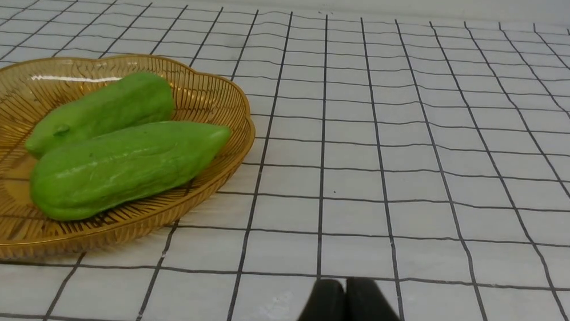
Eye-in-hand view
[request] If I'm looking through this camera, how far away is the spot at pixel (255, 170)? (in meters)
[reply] 0.402m
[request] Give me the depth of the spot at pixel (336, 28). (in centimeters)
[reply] 66.9cm
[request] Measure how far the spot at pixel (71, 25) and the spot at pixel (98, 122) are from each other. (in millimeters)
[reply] 325mm
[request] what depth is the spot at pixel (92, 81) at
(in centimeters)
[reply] 46.3cm
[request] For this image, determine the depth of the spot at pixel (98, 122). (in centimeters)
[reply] 37.9cm
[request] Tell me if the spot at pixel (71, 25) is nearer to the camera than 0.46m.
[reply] nope
